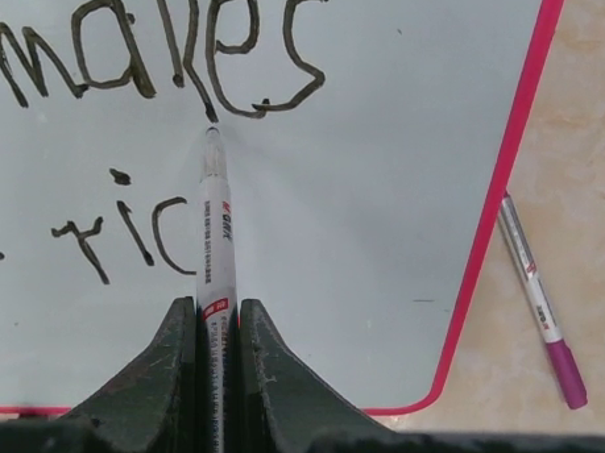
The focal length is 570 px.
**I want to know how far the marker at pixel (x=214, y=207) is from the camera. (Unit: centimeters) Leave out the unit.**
16.0

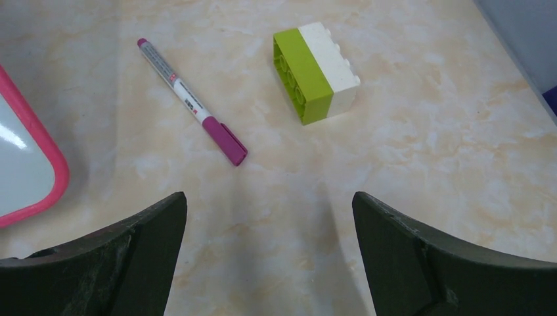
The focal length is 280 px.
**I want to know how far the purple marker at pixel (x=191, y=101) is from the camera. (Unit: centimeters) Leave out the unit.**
20.9

